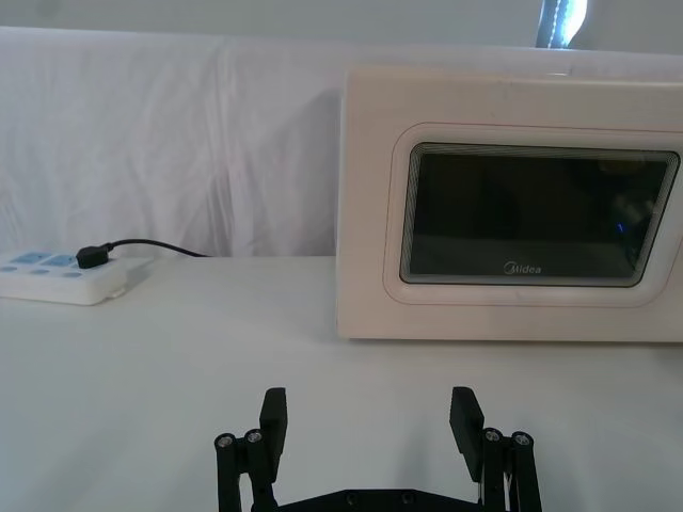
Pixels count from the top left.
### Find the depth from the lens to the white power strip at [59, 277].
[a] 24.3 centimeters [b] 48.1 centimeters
b

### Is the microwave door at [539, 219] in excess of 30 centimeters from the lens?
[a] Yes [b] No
a

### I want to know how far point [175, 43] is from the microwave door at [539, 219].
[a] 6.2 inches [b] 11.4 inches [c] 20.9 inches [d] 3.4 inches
c

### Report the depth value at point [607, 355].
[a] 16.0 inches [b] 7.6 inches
a

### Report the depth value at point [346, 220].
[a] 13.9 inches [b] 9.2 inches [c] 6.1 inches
a

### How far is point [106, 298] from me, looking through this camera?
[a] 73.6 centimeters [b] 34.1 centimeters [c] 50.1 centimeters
c

